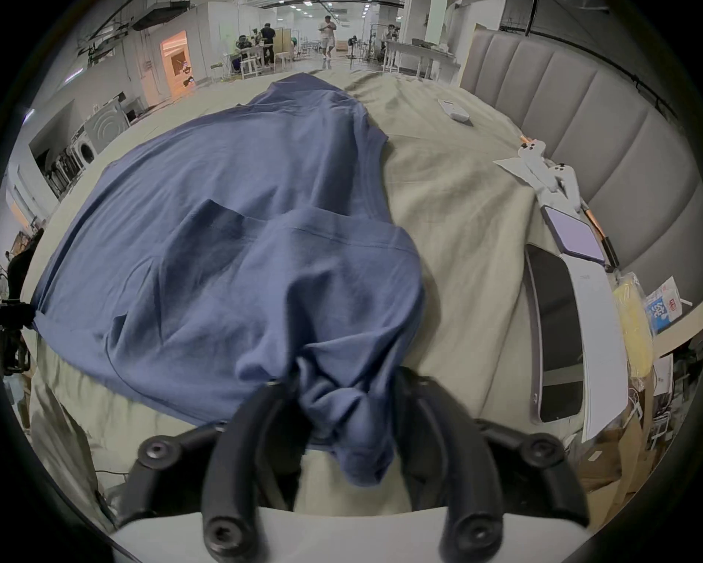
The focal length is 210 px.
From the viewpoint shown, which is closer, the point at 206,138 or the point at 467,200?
the point at 467,200

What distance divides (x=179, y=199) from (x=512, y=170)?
0.44 metres

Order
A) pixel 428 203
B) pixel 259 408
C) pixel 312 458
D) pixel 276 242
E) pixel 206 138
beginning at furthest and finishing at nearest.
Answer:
pixel 206 138
pixel 428 203
pixel 276 242
pixel 312 458
pixel 259 408

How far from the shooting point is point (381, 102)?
307 millimetres

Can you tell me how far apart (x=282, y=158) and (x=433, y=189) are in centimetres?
16.3

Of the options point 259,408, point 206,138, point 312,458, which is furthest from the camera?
point 206,138

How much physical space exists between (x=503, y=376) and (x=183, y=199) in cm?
32.8

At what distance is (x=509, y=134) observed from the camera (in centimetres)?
33.6

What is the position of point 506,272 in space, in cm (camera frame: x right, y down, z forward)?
(12.8, -0.8, 14.3)

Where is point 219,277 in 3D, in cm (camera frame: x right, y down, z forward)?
(-9.3, -0.3, 12.9)

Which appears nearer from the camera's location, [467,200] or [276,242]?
[276,242]

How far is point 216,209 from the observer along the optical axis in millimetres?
142

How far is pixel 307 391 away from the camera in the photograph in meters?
0.09

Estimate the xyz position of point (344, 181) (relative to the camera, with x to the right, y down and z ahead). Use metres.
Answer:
(-0.006, -0.090, 0.176)

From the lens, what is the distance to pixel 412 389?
82 mm

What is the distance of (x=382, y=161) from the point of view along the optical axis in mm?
201

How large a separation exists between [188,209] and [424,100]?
1.692ft

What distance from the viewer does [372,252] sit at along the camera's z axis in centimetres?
13.1

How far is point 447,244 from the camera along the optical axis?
0.15 metres

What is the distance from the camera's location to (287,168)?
0.19 meters

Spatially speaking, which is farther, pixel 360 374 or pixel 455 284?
pixel 455 284

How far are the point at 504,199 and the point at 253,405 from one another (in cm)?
29.1

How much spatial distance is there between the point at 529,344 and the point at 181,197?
35.5cm
